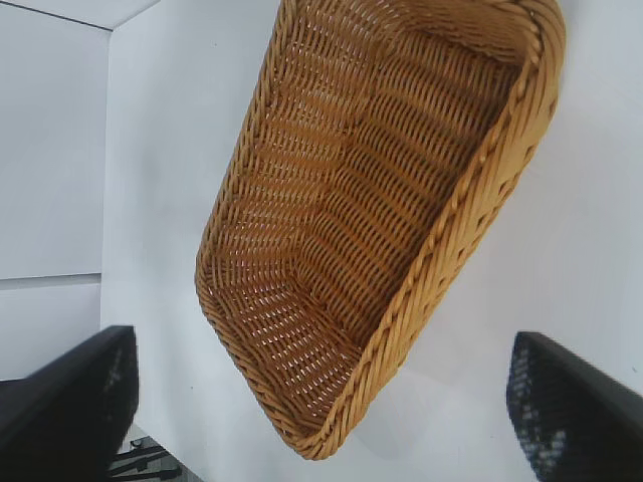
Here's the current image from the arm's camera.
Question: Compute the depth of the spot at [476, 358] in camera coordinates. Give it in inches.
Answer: roughly 12.5 in

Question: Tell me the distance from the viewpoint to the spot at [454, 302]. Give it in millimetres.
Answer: roughly 329 mm

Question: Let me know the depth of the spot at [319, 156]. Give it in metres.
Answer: roughly 0.390 m

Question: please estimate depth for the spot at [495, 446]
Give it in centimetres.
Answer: roughly 30.7 cm

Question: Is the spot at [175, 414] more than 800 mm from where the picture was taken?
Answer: no

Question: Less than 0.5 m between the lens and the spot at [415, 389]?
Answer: yes

